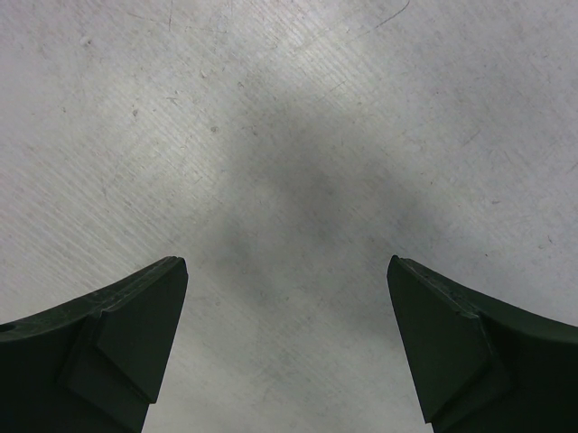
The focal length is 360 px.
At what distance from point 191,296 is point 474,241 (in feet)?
0.516

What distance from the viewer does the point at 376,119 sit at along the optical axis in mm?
170

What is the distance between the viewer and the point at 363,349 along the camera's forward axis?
0.682 ft

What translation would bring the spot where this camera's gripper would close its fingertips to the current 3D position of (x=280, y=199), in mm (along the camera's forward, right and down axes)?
(35, -1, -27)

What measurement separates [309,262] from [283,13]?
12.3cm

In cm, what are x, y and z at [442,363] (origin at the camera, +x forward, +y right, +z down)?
(9.5, 4.2, 4.0)

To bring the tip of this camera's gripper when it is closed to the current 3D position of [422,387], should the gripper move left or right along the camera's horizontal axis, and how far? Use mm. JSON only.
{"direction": "right", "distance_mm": 45}

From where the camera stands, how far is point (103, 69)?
0.169 meters

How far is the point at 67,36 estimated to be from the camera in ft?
0.544

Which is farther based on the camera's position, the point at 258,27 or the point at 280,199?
the point at 280,199

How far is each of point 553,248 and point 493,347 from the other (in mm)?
149

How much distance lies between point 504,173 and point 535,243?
0.140 feet

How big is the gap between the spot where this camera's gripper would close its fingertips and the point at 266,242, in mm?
43

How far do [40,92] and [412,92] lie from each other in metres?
0.181

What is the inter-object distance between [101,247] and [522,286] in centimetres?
23.3

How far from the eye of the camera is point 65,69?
17.0cm

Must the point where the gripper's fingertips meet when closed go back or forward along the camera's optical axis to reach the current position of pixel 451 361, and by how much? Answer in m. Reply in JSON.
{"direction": "back", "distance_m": 0.059}

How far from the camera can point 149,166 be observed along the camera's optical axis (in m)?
0.182

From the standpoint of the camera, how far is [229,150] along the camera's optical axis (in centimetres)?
17.8

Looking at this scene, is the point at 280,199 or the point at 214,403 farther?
the point at 214,403

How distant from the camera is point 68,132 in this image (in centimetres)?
17.9

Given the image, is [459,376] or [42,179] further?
[42,179]

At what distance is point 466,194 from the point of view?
179 millimetres

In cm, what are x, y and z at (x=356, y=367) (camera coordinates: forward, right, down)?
(21.2, 4.1, 9.1)

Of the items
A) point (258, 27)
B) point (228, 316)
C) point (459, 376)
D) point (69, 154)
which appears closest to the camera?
point (459, 376)

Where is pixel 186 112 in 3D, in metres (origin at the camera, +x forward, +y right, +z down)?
(0.173, -0.049, -0.050)

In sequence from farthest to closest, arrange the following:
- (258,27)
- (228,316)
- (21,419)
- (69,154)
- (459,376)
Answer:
1. (228,316)
2. (69,154)
3. (258,27)
4. (459,376)
5. (21,419)
